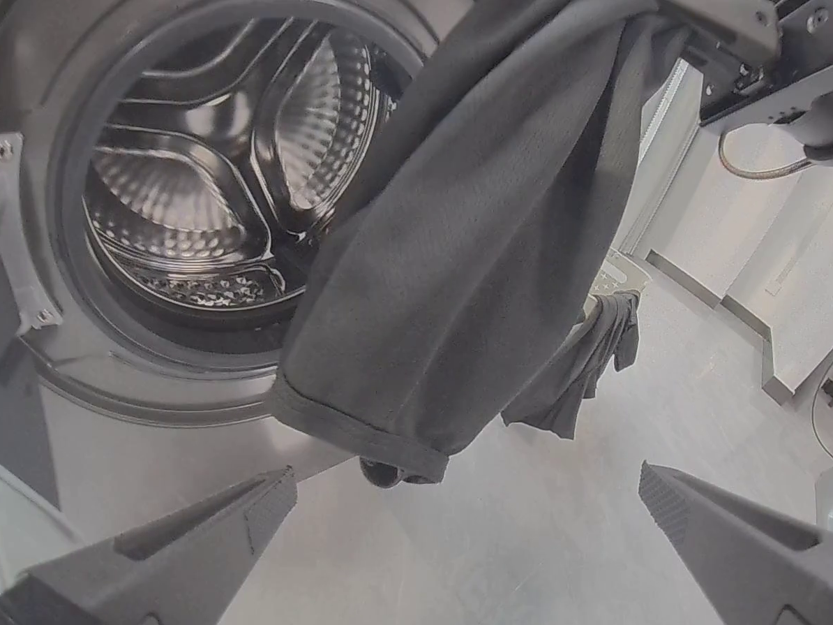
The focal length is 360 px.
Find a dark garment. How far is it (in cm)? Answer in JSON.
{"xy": [551, 400], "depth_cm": 70.3}
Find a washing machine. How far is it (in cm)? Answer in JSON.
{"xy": [197, 76], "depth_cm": 33.8}
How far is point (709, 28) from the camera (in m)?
0.110
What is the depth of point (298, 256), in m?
0.532
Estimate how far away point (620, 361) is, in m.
0.755
